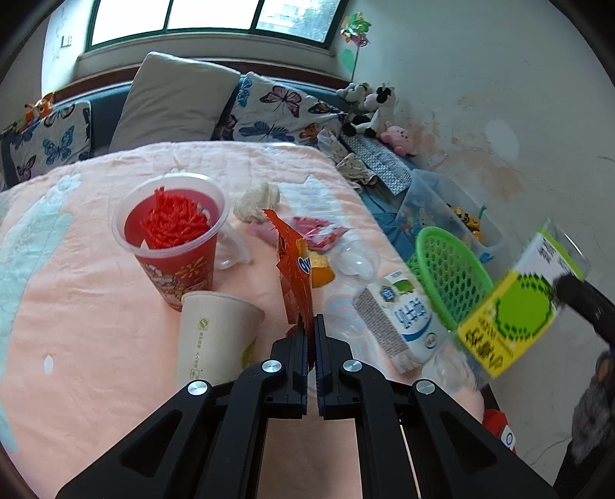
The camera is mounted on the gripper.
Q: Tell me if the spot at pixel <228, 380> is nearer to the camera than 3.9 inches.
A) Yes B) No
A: B
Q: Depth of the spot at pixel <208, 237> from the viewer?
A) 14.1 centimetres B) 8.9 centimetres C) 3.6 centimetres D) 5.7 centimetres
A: A
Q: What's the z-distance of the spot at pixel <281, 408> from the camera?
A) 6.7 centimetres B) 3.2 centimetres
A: A
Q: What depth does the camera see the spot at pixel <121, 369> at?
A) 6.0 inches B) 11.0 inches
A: A
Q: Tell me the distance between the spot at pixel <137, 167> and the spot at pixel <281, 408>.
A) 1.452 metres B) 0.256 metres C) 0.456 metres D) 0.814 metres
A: C
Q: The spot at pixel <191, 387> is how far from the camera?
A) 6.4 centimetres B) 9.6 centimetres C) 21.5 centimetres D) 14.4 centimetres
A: A
